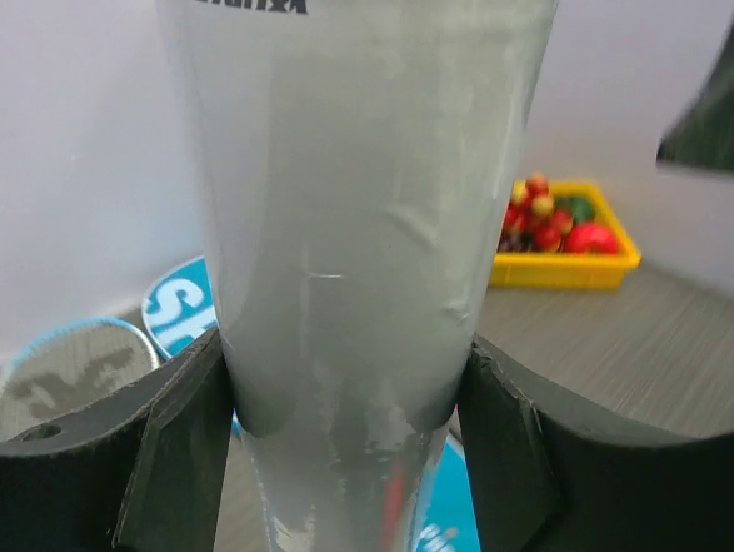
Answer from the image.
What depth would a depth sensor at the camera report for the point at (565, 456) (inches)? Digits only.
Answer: 2.8
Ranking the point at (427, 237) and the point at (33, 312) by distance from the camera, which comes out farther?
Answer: point at (33, 312)
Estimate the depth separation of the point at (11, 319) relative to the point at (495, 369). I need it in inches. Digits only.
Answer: 21.2
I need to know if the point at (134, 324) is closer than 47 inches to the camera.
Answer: Yes.
